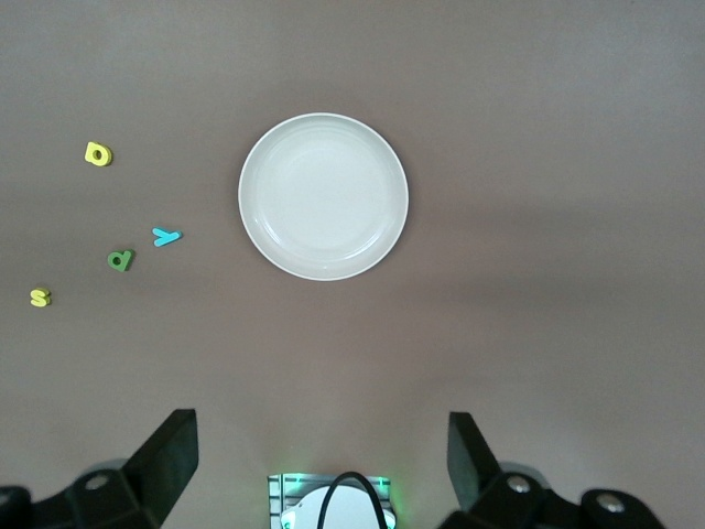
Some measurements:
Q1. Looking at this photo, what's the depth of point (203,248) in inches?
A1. ~21.4 in.

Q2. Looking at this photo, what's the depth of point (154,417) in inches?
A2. ~25.2 in.

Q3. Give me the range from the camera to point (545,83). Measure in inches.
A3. ~18.7 in.

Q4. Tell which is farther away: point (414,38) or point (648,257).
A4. Point (648,257).

